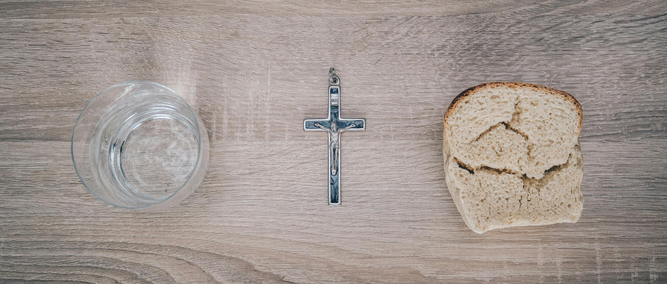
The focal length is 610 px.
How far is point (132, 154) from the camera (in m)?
0.43
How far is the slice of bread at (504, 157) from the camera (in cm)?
42.4
